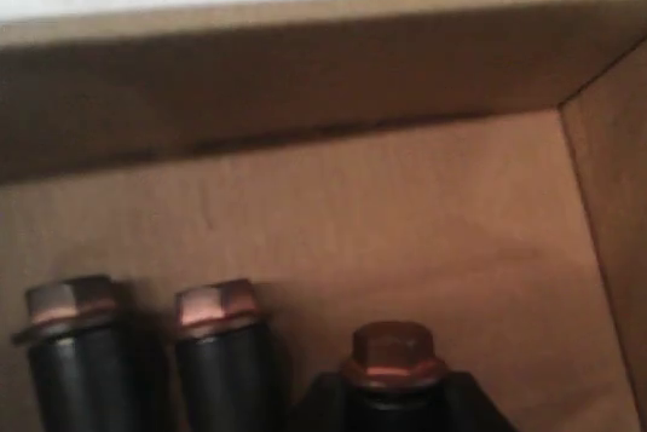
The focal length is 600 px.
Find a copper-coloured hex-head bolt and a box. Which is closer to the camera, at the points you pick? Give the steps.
Copper-coloured hex-head bolt: pixel (393, 357), depth ≈ 10.3 cm
Box: pixel (503, 170), depth ≈ 14.4 cm
Compare the depths: 10.3 < 14.4
Closer: copper-coloured hex-head bolt
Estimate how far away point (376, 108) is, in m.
0.124
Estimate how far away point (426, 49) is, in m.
0.102
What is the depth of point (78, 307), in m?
0.102
